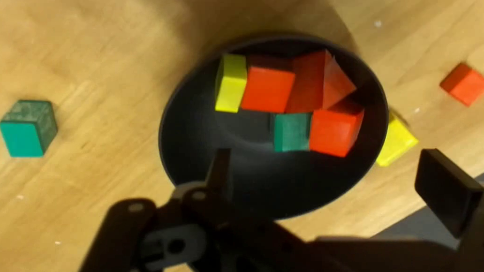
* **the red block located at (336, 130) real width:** 3.8 cm.
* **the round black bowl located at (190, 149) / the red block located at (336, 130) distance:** 12.3 cm.
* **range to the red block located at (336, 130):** 27.1 cm.
